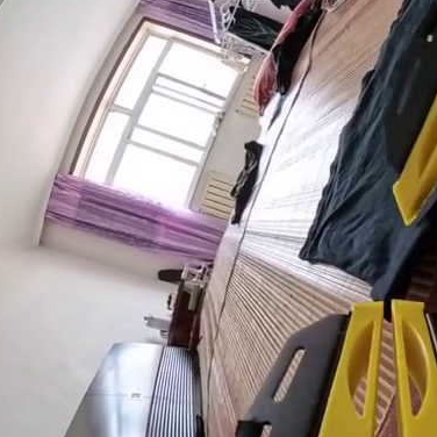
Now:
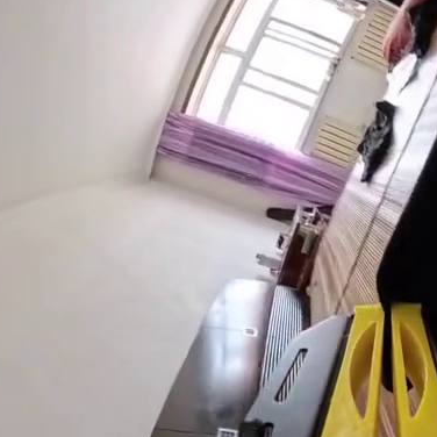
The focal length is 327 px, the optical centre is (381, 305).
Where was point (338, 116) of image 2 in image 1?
[224, 170]
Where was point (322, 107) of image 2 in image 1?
[208, 162]
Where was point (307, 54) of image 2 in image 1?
[193, 109]
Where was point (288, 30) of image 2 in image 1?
[175, 86]
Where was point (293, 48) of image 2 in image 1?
[180, 104]
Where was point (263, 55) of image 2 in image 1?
[150, 112]
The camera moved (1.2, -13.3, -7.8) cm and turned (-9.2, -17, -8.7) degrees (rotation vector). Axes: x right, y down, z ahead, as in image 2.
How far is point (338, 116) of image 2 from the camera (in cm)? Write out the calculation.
In image 1: (224, 170)
Lens distortion: too large to triangulate
Depth by eye ≈ 614.5 cm
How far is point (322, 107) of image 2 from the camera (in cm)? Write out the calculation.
In image 1: (208, 162)
Lens distortion: too large to triangulate
Depth by eye ≈ 600.4 cm
